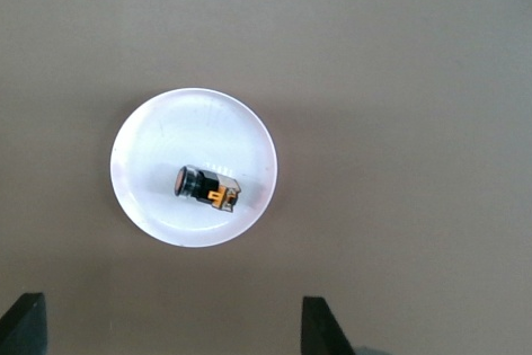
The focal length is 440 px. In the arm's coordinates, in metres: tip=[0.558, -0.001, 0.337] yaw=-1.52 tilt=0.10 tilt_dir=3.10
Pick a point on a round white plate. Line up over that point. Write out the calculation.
Round white plate: pixel (202, 129)
Going straight down, the gripper lands at: (196, 136)
Offset right in the picture ≈ 0.006 m
Offset up in the picture ≈ 0.009 m
Picture right, in the arm's axes = (cos(yaw), sin(yaw)) = (cos(-1.52), sin(-1.52)) = (0.051, -0.999)
Picture up, in the arm's axes = (-sin(yaw), cos(yaw)) = (0.999, 0.051)
Move = offset right · picture right + offset up · picture up = 0.006 · (0.051, -0.999) + 0.009 · (0.999, 0.051) = (0.009, -0.006) m
Target = tip + move = (0.558, -0.001) + (0.009, -0.006) = (0.567, -0.007) m
Length of the move = √(0.009² + (-0.006)²) = 0.011 m
Lined up before the move (within 0.02 m)? 0.011 < 0.02, so yes
